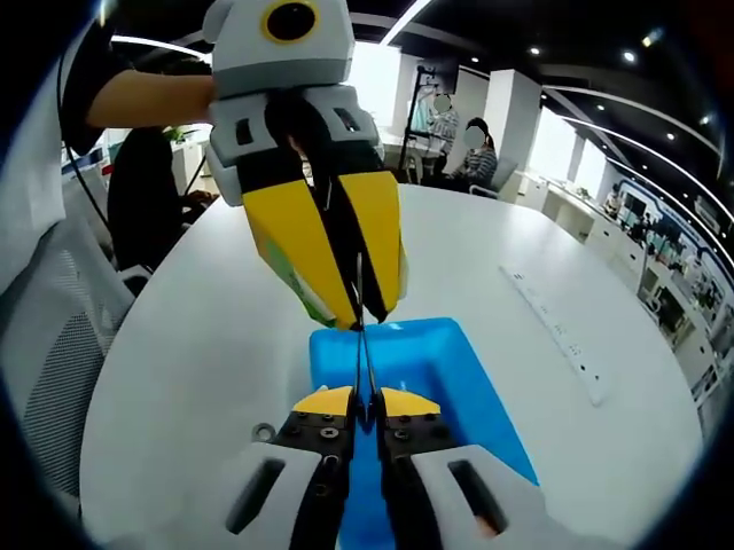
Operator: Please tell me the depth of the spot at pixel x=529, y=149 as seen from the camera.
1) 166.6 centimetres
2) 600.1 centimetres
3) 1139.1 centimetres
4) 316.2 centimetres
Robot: 4
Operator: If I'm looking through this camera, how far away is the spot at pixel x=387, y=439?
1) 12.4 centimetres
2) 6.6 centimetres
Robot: 2
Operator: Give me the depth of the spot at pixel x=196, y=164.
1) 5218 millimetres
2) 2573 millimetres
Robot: 2
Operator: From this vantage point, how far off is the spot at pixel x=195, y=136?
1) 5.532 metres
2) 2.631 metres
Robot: 2
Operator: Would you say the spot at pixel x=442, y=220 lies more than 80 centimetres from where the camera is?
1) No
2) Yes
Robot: 1
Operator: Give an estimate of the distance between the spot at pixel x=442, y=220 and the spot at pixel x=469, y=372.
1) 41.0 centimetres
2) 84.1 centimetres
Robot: 1
